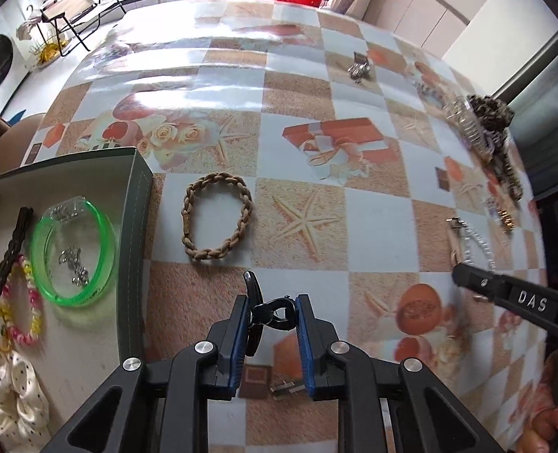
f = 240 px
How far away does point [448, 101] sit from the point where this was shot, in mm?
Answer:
Around 256 mm.
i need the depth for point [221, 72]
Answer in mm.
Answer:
It's about 196 mm away.
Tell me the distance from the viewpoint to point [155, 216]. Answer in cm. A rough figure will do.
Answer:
It's 15 cm away.
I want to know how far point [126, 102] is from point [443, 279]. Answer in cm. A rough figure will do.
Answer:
approx 33 cm
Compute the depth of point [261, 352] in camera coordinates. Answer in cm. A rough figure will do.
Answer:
13 cm, roughly.
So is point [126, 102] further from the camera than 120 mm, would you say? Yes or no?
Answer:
Yes.
